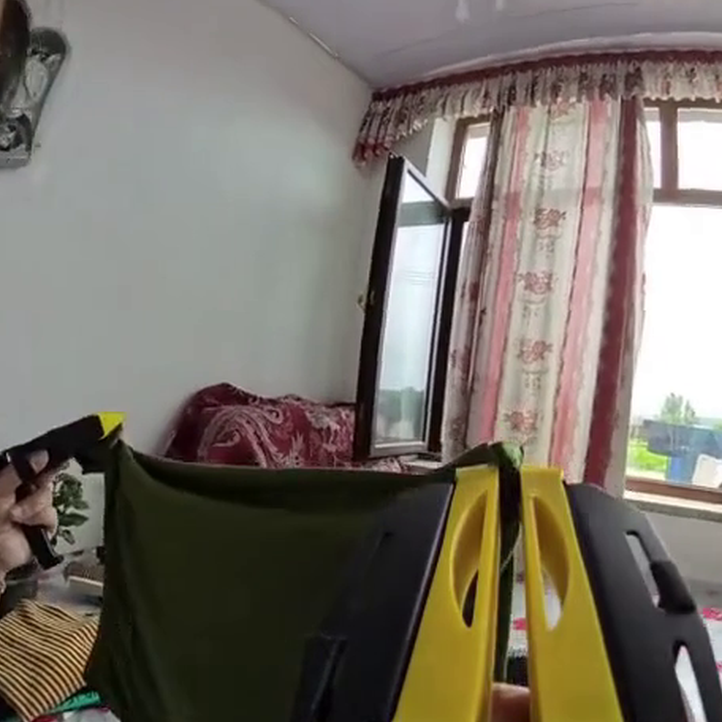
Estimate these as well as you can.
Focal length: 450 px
<question>Of the spot at pixel column 334, row 258 and the spot at pixel column 393, row 317, which has the smaller depth?</question>
<answer>The spot at pixel column 393, row 317</answer>
<question>Could you tell me how far apart the spot at pixel column 507, row 353 and the spot at pixel column 510, row 141 really are?</question>
<answer>3.5 feet</answer>
<question>Which is nearest the camera out of the spot at pixel column 315, row 114 and the spot at pixel column 507, row 353?</question>
<answer>The spot at pixel column 507, row 353</answer>
